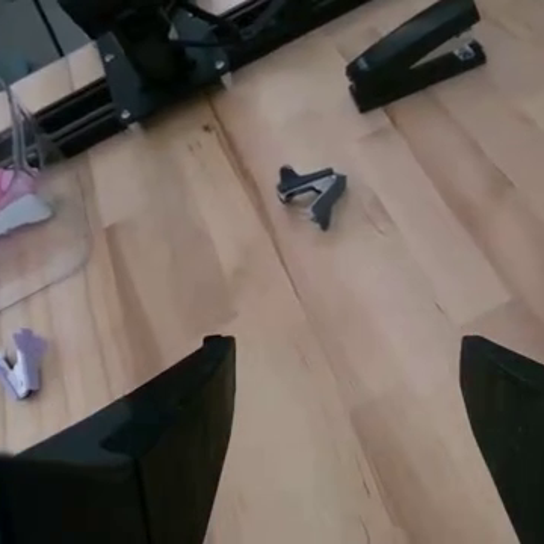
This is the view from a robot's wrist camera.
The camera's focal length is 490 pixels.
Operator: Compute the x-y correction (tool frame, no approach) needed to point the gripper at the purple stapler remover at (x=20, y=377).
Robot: 24.3 cm to the left and 15.4 cm down
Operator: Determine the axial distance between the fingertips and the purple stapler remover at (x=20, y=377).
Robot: 24.3 cm
